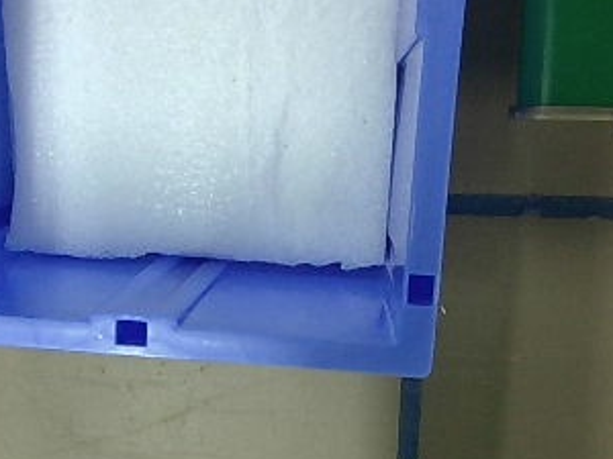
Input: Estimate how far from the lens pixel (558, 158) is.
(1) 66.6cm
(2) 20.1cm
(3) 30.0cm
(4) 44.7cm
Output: (4)
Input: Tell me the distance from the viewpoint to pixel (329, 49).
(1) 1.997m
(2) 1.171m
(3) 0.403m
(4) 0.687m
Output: (3)
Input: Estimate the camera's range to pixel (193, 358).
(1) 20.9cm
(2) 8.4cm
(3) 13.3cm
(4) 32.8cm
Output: (4)
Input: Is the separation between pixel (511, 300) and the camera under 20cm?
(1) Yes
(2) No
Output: (2)
